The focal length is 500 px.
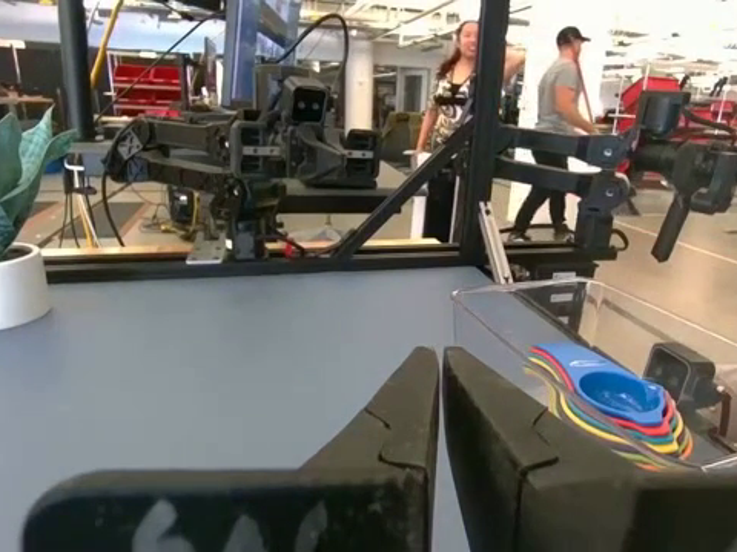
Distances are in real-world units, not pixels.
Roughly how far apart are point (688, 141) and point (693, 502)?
2.833 ft

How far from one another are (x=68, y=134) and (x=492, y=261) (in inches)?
23.18

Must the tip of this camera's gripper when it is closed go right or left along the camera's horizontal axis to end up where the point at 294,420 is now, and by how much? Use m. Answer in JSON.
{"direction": "left", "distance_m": 0.077}

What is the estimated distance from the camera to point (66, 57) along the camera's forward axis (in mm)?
1045

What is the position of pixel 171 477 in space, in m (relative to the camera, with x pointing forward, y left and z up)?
(0.036, 0.014, -0.014)

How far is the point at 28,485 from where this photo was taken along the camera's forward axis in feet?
1.127

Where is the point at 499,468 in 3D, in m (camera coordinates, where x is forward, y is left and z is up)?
(0.064, -0.017, -0.025)

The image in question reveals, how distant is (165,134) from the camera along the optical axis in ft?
2.554

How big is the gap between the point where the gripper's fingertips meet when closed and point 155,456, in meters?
0.334

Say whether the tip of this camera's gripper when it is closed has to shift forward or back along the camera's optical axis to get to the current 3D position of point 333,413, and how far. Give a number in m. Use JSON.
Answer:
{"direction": "forward", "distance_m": 0.317}

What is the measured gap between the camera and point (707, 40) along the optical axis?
3.863 metres

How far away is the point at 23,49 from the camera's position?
4103 mm

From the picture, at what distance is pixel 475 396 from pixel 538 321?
40.5 centimetres

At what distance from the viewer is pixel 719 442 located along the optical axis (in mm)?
374

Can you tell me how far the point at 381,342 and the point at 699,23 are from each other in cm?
470.3

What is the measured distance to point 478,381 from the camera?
85 mm

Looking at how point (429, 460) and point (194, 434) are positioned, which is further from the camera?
point (194, 434)

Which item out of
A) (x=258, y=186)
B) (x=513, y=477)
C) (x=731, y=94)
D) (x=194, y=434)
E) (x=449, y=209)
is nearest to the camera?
(x=513, y=477)

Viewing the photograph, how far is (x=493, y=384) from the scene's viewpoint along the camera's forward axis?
0.083m

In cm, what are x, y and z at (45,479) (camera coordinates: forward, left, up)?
(34.8, 22.1, -14.0)

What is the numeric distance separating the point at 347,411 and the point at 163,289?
38.5 centimetres

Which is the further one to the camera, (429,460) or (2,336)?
(2,336)

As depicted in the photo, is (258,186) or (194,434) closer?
(194,434)

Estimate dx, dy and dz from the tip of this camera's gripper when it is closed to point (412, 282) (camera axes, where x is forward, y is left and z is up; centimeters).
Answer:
(63.6, -5.1, 1.0)

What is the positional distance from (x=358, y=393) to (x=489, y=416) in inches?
15.51

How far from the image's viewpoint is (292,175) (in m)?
0.602

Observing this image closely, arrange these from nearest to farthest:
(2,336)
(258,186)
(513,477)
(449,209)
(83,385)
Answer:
1. (513,477)
2. (83,385)
3. (2,336)
4. (258,186)
5. (449,209)
